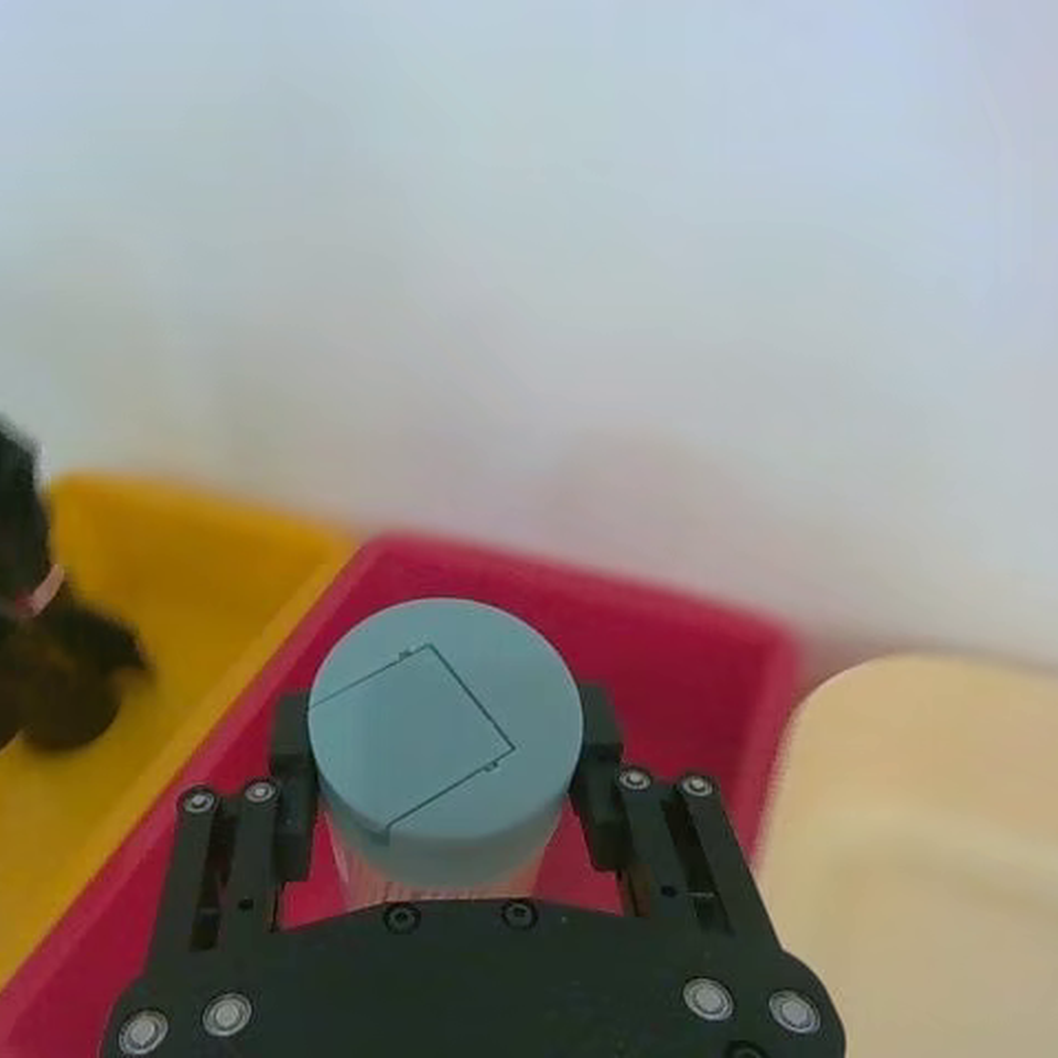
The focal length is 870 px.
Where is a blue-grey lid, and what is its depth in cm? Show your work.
Position in the image: (444, 704)
Endpoints: (445, 600), (445, 884)
Apparent size = 884 - 600 = 284 px
True size ≈ 5.3 cm
Distance = focal length · true size / apparent size = 870 · 5.3 / 284 = 16.2 cm
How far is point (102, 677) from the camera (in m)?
0.39
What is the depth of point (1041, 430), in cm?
25.4
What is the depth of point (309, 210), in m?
0.33
